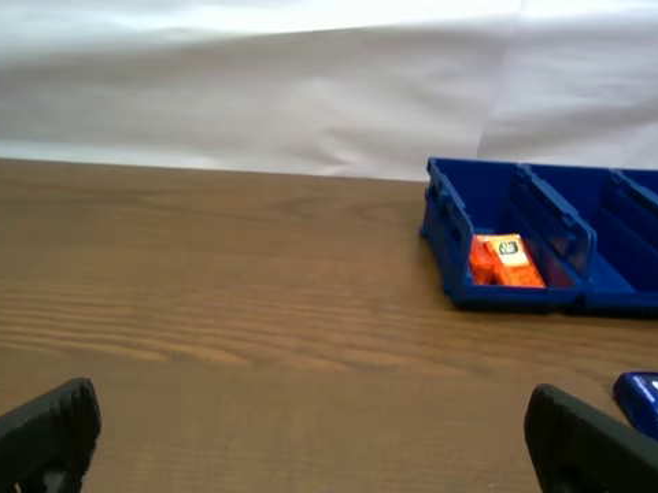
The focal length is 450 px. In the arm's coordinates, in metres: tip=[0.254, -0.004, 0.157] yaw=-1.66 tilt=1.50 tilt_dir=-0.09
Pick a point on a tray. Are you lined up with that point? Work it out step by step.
Tray: at (443, 234)
Spot straight below the gripper: below the image
Error right in the image ≈ 0.118 m
Error up in the image ≈ 0.304 m
Image right, in the arm's axes = (cos(yaw), sin(yaw)) = (cos(-1.66), sin(-1.66)) = (-0.089, -0.996)
Image up, in the arm's axes = (-sin(yaw), cos(yaw)) = (0.996, -0.089)
Move = error right × image right + error up × image up = 0.118 × (-0.089, -0.996) + 0.304 × (0.996, -0.089) = (0.292, -0.145) m
Goal = tip + move = (0.254, -0.004) + (0.292, -0.145) = (0.546, -0.149) m
Length of the move = √(0.292² + (-0.145)²) = 0.326 m
Lined up (within 0.02 m)? 0.326 ≥ 0.02, so no
